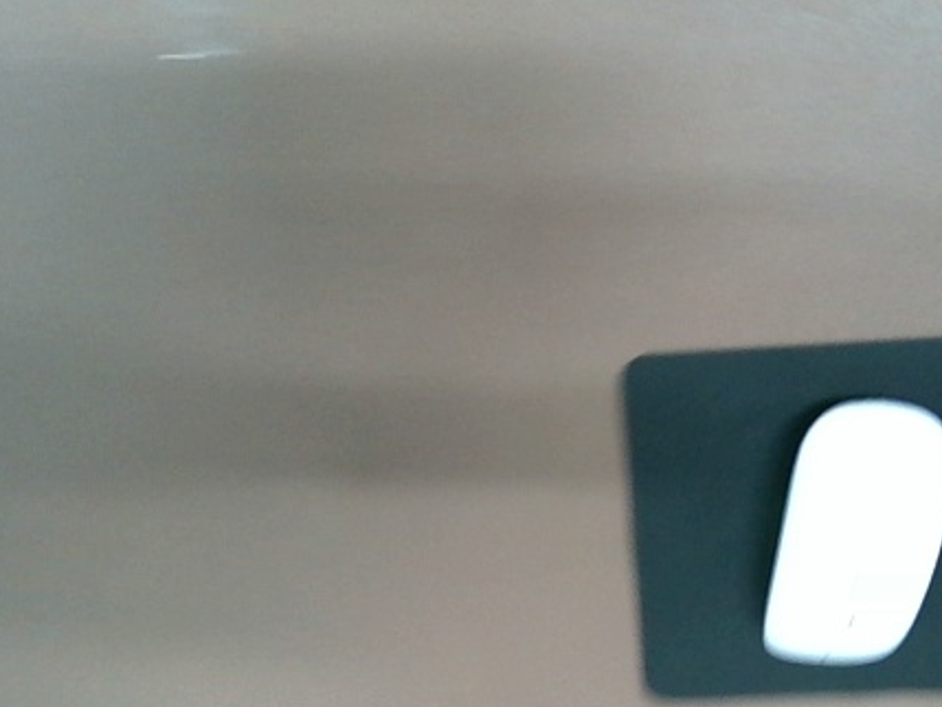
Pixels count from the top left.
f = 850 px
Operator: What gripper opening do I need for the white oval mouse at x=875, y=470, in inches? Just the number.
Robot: 2
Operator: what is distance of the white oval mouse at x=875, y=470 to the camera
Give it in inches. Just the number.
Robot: 12
